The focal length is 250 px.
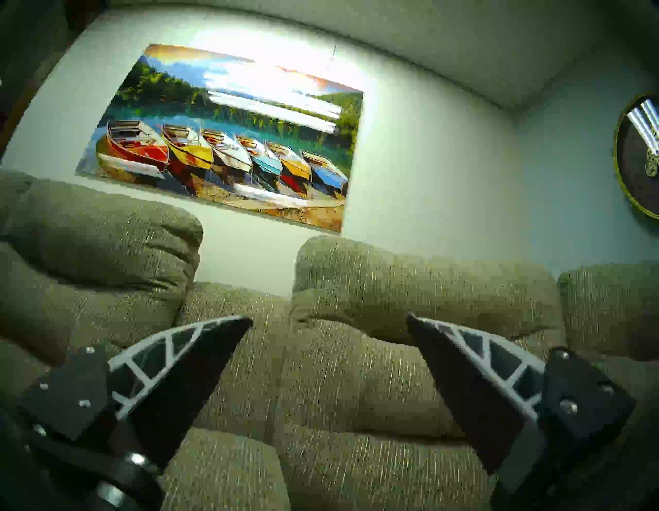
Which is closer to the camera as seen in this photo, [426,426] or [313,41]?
[426,426]

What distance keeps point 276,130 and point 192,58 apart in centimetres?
61.7

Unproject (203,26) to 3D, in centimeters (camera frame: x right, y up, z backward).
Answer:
(-68.4, 125.2, -114.7)

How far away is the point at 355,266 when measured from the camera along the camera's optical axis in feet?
2.061

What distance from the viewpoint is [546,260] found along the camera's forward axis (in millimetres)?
1143

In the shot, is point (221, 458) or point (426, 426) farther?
point (426, 426)

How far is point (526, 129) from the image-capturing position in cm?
140.1

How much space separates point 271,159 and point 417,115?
33.99 inches

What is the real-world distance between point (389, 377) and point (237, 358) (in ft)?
1.165

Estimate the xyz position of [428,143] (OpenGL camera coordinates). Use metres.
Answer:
(0.555, 0.576, -1.297)

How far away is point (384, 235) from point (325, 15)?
50.80 inches

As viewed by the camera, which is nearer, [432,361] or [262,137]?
[432,361]

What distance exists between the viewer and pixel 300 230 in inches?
41.29

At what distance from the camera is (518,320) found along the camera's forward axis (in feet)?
1.722

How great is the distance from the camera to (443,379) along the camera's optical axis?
0.081m

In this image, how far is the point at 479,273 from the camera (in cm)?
60.1

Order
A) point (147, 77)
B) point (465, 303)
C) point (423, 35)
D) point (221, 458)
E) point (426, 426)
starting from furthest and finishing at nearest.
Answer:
1. point (423, 35)
2. point (147, 77)
3. point (465, 303)
4. point (426, 426)
5. point (221, 458)

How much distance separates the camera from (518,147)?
4.828ft

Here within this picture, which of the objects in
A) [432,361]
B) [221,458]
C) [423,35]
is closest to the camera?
[432,361]

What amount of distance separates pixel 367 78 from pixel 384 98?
0.497 ft

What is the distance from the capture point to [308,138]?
1141 mm

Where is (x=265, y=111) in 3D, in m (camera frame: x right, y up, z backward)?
(-0.281, 0.652, -1.121)

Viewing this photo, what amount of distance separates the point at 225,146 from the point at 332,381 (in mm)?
1013
